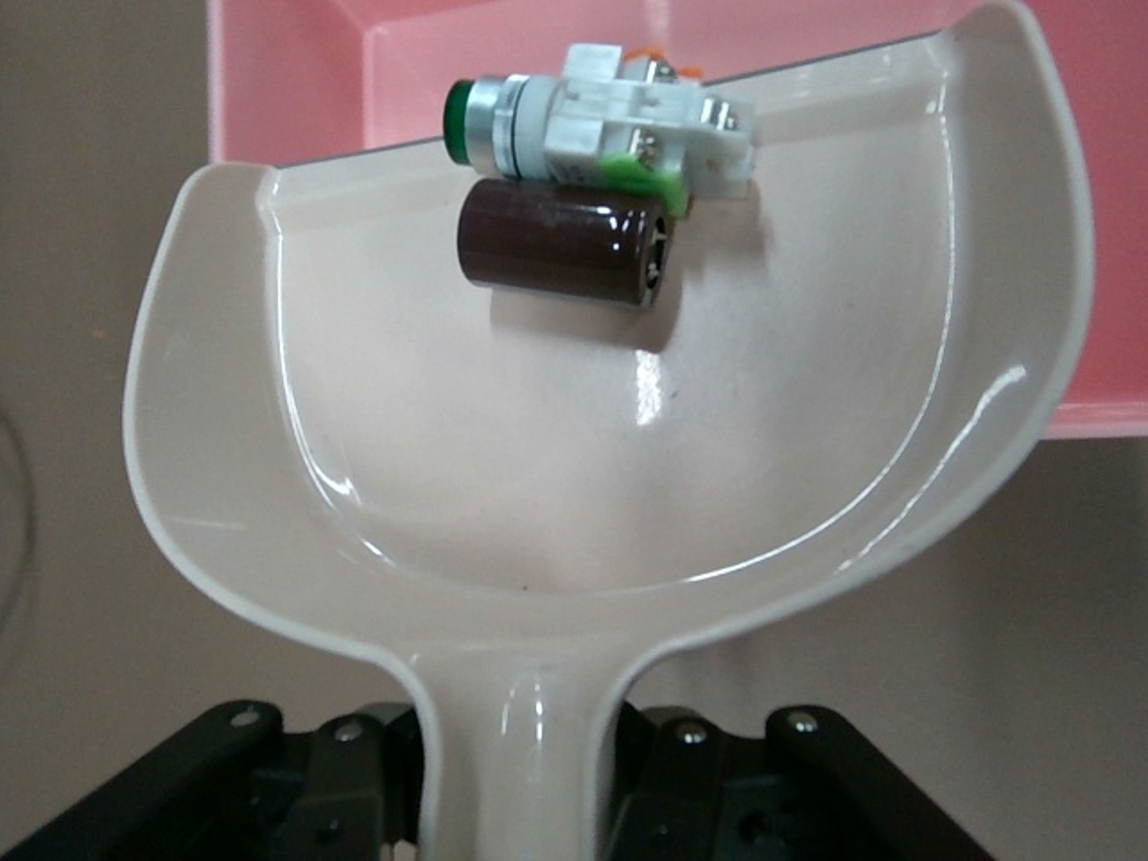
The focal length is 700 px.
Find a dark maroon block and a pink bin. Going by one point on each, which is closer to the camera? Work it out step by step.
Dark maroon block: at (556, 248), depth ≈ 15.4 cm
Pink bin: at (289, 70), depth ≈ 30.9 cm
Compare the depths: 15.4 < 30.9
Closer: dark maroon block
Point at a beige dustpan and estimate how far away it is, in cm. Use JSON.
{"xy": [591, 467], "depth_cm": 16.8}
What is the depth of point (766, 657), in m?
0.31
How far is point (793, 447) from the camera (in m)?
0.16
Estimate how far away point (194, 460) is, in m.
0.15
